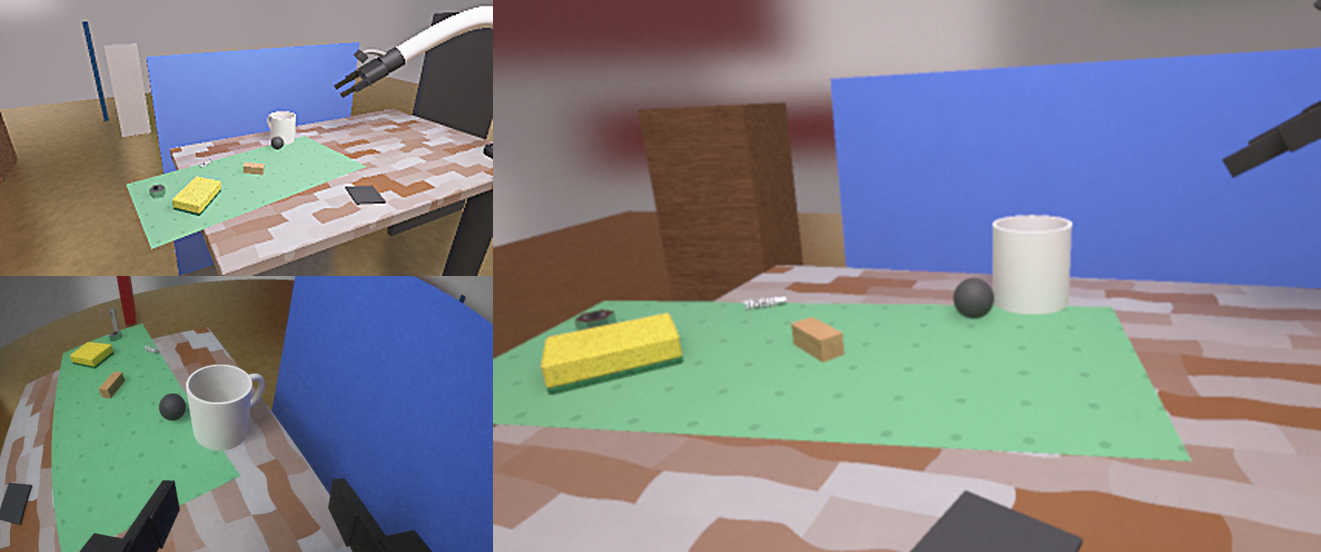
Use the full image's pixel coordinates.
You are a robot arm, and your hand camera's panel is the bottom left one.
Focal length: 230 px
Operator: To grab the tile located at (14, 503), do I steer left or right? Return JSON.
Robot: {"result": "left"}
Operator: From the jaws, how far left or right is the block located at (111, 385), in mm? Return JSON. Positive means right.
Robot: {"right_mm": -255}
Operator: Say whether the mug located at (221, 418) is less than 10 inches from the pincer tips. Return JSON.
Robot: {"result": true}
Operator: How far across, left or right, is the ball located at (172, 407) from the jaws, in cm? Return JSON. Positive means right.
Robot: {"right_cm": -11.3}
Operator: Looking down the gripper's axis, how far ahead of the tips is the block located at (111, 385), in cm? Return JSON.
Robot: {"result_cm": 27.6}
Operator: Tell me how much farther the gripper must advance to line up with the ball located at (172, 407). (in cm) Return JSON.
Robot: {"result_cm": 21.4}
